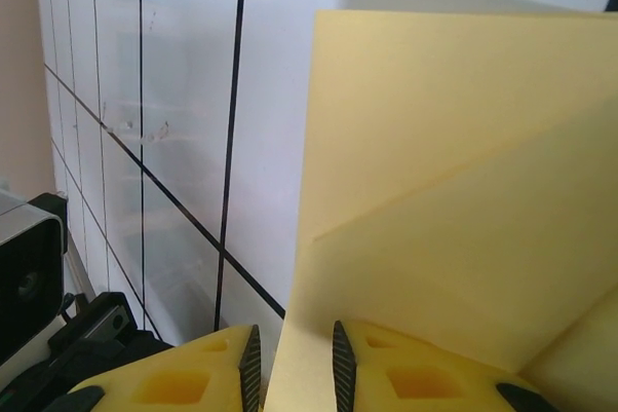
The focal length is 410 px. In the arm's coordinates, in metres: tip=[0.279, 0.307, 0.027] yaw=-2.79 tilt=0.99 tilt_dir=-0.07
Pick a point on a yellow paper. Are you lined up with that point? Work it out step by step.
Yellow paper: at (459, 213)
Where the gripper would land, going straight down: (339, 329)
Error right in the picture ≈ 0.031 m
Error up in the picture ≈ 0.033 m
Picture right, in the arm's axes = (cos(yaw), sin(yaw)) = (cos(-2.79), sin(-2.79)) = (-0.939, -0.344)
Picture up, in the arm's axes = (-sin(yaw), cos(yaw)) = (0.344, -0.939)
Move = error right × picture right + error up × picture up = 0.031 × (-0.939, -0.344) + 0.033 × (0.344, -0.939) = (-0.018, -0.042) m
Target = tip + move = (0.279, 0.307) + (-0.018, -0.042) = (0.261, 0.265) m
Distance to move = √((-0.018)² + (-0.042)²) = 0.046 m
Lined up (within 0.02 m)? 0.046 ≥ 0.02, so no
